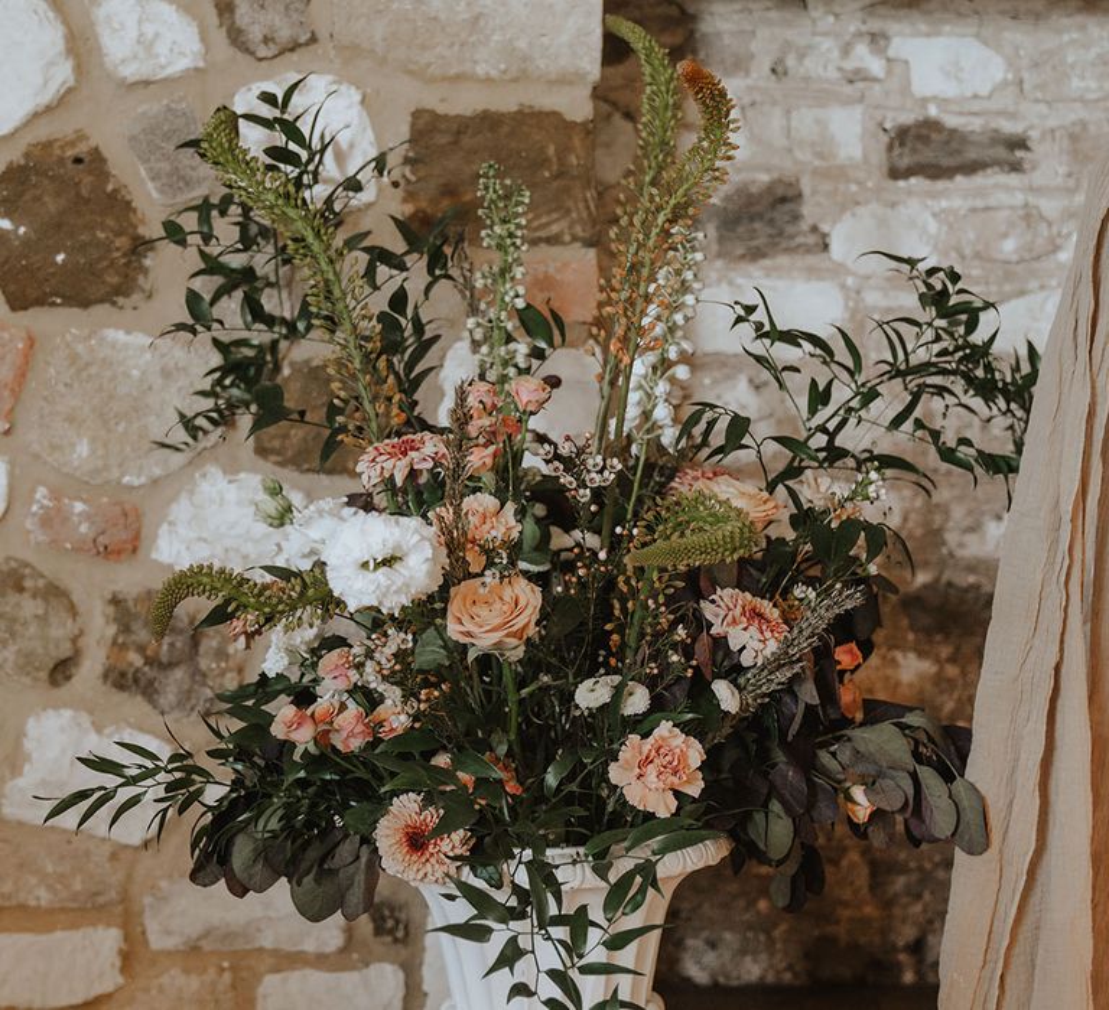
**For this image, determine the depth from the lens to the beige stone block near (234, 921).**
1.55 meters or so.

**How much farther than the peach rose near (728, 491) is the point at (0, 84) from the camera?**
Roughly 0.28 meters farther from the camera.

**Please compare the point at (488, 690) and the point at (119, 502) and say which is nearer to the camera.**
The point at (488, 690).

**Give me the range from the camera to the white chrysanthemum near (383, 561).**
Roughly 1.12 meters.

